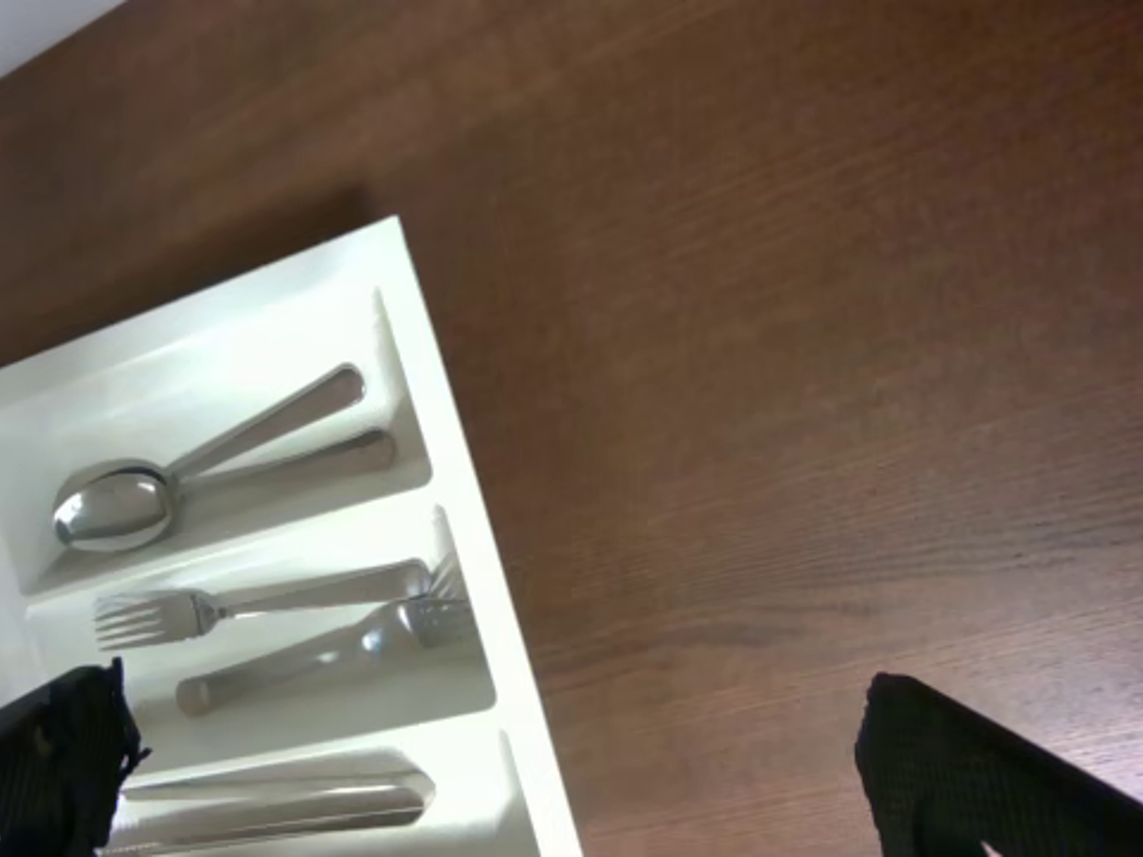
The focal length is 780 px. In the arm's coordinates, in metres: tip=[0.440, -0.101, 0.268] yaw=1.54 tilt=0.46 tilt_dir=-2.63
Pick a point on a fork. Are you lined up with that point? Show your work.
Fork: at (153, 617)
Spot straight below the gripper: (639, 481)
Gap right in the image ≈ -0.260 m
Gap up in the image ≈ -0.082 m
Image right, in the arm's axes = (cos(yaw), sin(yaw)) = (cos(1.54), sin(1.54)) = (0.031, 1.000)
Image up, in the arm's axes = (-sin(yaw), cos(yaw)) = (-1.000, 0.031)
Move = gap right × image right + gap up × image up = -0.260 × (0.031, 1.000) + (-0.082) × (-1.000, 0.031) = (0.074, -0.263) m
Goal = tip + move = (0.440, -0.101) + (0.074, -0.263) = (0.514, -0.364) m
Distance to move = √(0.074² + (-0.263)²) = 0.273 m
Lined up (within 0.02 m)? 0.273 ≥ 0.02, so no
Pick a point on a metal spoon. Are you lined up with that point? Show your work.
Metal spoon: at (117, 498)
Spot straight below the gripper: (639, 481)
Gap right in the image ≈ -0.273 m
Gap up in the image ≈ -0.016 m
Image right, in the arm's axes = (cos(yaw), sin(yaw)) = (cos(1.54), sin(1.54)) = (0.031, 1.000)
Image up, in the arm's axes = (-sin(yaw), cos(yaw)) = (-1.000, 0.031)
Move = gap right × image right + gap up × image up = -0.273 × (0.031, 1.000) + (-0.016) × (-1.000, 0.031) = (0.008, -0.273) m
Goal = tip + move = (0.440, -0.101) + (0.008, -0.273) = (0.448, -0.374) m
Distance to move = √(0.008² + (-0.273)²) = 0.273 m
Lined up (within 0.02 m)? 0.273 ≥ 0.02, so no
